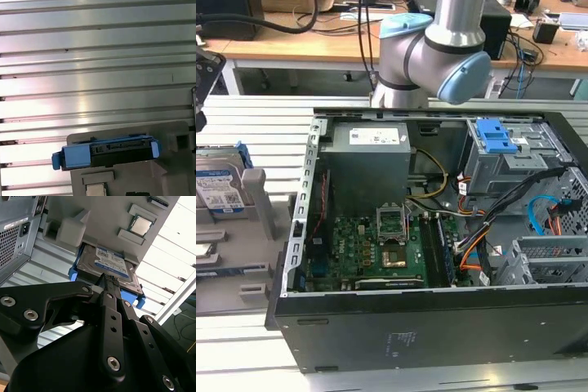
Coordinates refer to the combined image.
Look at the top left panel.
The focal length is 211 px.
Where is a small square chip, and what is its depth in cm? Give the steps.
Location: (95, 194)
Edges: (86, 195), (106, 193)
Span in pixels = √((106 − 86)² + (195 − 193)²) = 20 px
True span ≈ 3.3 cm
Distance from the camera = focal length × true span / span in pixels = 211 × 3.3 / 20 = 34.8 cm
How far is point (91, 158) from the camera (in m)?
0.221
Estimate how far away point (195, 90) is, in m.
0.365
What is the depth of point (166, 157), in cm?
37.2
